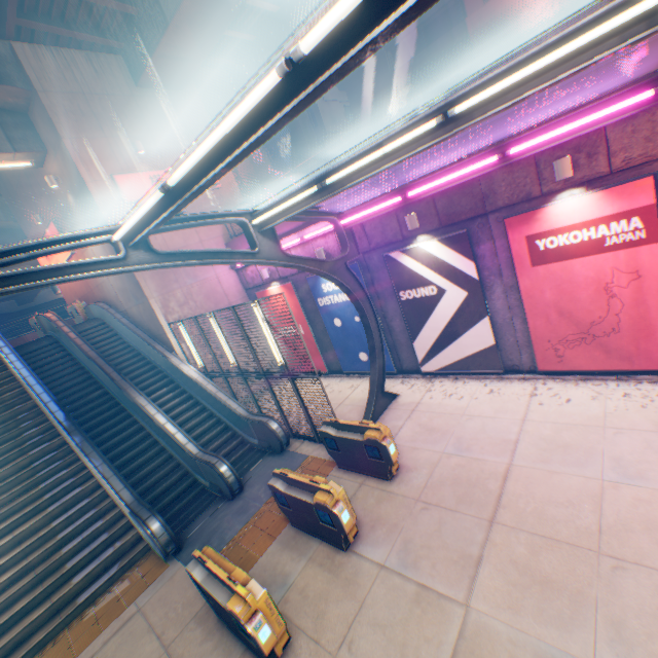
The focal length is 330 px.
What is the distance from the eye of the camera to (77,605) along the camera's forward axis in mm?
7469

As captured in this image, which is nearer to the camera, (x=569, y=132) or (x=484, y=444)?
(x=569, y=132)

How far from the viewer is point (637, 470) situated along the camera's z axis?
231 inches

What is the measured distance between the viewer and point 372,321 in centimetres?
1064

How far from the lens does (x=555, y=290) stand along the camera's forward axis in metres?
8.07

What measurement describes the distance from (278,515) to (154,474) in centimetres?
486

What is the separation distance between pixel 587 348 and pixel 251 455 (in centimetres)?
1022

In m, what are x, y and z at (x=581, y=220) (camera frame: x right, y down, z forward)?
(5.53, -2.38, 7.21)

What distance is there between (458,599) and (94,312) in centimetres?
1852

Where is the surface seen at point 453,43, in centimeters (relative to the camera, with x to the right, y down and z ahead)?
(893, -2041, 2353)

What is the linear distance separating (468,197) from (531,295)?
298 centimetres

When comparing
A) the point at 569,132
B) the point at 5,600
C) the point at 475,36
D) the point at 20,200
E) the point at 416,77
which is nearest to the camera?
the point at 569,132

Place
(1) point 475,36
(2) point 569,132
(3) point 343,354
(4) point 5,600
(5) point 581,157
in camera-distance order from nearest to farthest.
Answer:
(2) point 569,132 < (5) point 581,157 < (4) point 5,600 < (3) point 343,354 < (1) point 475,36

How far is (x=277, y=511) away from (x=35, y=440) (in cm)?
825

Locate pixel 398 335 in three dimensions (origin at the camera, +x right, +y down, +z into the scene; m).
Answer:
(2.47, 0.24, 11.70)

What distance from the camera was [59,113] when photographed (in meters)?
11.4

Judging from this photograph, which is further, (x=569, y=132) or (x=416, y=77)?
(x=416, y=77)

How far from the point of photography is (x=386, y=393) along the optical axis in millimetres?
10805

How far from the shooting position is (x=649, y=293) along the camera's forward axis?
23.1ft

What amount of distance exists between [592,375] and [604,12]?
779 centimetres

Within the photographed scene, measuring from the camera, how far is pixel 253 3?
13.0 metres

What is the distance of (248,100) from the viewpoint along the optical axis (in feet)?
8.75

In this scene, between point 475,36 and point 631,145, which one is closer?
point 631,145
